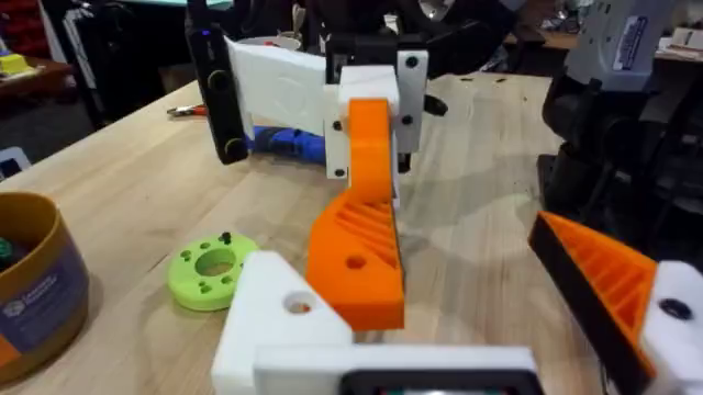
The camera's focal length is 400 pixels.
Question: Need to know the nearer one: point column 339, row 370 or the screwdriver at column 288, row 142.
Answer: Point column 339, row 370.

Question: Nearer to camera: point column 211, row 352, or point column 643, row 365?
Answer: Point column 643, row 365.

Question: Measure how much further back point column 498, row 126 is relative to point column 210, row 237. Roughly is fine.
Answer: 257 mm.

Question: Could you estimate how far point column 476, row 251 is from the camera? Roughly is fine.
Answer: 419 mm.

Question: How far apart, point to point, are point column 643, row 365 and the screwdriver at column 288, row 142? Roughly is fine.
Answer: 482 mm.

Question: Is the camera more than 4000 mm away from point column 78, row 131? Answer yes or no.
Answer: No.

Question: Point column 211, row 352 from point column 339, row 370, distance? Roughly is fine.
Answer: 260 mm.

